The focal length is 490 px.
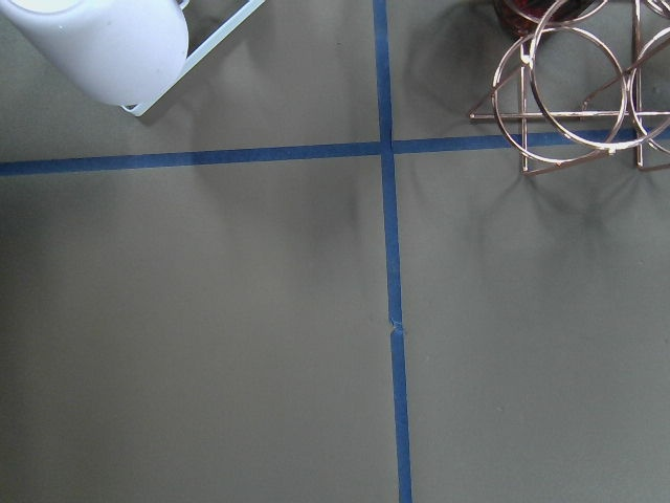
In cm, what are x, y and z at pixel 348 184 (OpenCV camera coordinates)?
(1.0, -5.2, 36.7)

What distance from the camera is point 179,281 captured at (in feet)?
1.207

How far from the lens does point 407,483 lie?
376 millimetres

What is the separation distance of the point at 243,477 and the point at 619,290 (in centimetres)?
32.2

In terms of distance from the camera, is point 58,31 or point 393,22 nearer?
point 58,31

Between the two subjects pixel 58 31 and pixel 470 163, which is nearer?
pixel 58 31

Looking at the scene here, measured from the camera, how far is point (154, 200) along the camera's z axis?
36.5cm

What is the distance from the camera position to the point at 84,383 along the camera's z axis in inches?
14.58

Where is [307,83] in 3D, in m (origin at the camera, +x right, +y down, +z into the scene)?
(-0.021, -0.127, 0.363)

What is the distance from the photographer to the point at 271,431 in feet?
1.225

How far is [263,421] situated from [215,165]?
19.8 cm

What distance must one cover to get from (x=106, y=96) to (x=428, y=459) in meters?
0.332

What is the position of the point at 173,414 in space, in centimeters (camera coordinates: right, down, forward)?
(-12.4, 12.2, 37.2)

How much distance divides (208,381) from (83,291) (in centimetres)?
11.7

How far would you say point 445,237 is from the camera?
36.9 centimetres

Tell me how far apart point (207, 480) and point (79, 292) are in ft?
0.569

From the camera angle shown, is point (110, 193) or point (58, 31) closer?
point (58, 31)

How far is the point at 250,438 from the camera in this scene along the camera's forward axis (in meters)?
0.373

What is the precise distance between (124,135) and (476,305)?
29.5 cm

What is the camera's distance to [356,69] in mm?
363

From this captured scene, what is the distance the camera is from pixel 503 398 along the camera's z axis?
37.4 cm
